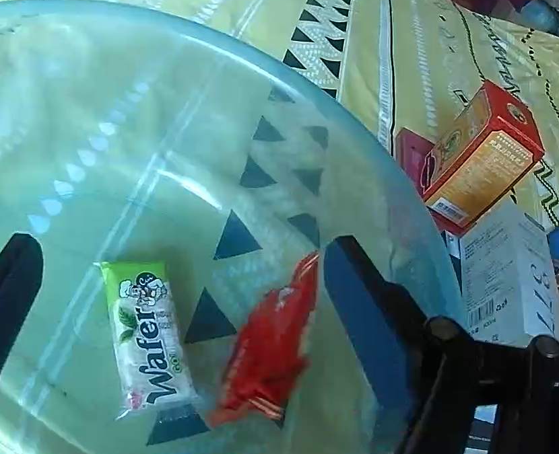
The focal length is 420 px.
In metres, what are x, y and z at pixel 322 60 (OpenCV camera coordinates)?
(0.067, -0.222, 0.536)

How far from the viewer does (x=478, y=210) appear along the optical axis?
1.397ft

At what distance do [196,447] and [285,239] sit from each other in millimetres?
173

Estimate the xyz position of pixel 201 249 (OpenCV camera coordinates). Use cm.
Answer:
(-5.7, 1.7, 30.6)

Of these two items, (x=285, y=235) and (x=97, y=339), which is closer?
(x=97, y=339)

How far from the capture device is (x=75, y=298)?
0.778 feet

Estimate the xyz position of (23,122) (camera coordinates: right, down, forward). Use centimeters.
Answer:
(-20.2, -7.9, 27.6)

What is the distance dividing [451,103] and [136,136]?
546 mm

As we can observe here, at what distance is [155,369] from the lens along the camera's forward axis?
0.218 meters

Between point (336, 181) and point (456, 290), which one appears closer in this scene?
point (456, 290)

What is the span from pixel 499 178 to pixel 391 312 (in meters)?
0.366

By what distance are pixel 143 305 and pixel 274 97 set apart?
161 mm

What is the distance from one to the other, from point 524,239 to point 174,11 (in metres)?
0.470

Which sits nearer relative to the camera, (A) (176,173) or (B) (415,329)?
(B) (415,329)

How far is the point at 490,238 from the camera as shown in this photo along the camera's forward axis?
0.308 meters

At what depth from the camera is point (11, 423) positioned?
0.586ft

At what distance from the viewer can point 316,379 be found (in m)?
0.279

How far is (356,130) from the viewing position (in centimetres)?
26.5

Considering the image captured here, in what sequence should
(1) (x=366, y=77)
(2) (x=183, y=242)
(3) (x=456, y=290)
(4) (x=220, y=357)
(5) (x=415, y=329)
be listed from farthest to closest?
(1) (x=366, y=77) > (2) (x=183, y=242) > (4) (x=220, y=357) > (3) (x=456, y=290) > (5) (x=415, y=329)

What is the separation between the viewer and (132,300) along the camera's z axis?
234mm

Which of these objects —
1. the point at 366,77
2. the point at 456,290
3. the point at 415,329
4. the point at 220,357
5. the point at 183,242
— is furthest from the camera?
the point at 366,77

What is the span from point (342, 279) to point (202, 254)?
0.682 feet

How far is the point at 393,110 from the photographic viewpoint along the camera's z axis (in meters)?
0.548
